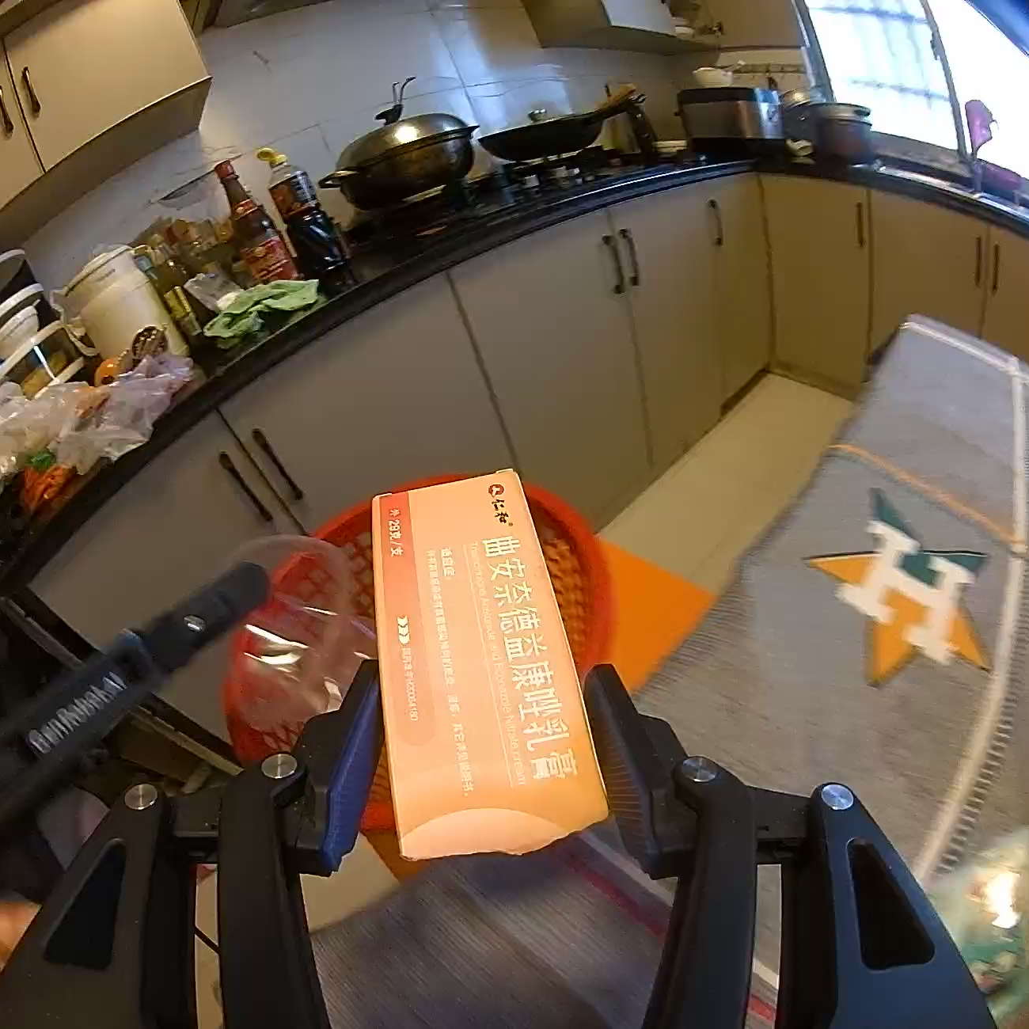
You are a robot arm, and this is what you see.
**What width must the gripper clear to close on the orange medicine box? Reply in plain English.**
Just about 45 mm.

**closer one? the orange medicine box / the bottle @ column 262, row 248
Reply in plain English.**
That's the orange medicine box.

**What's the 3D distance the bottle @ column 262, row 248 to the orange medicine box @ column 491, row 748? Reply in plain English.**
About 816 mm, straight-line.

